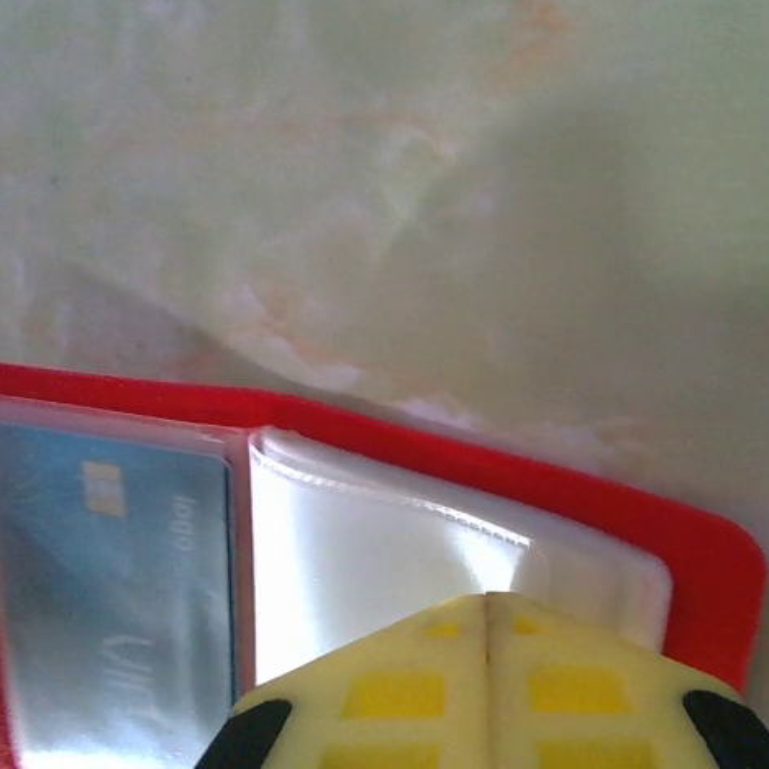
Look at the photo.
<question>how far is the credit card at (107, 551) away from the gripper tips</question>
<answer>About 83 mm straight-line.</answer>
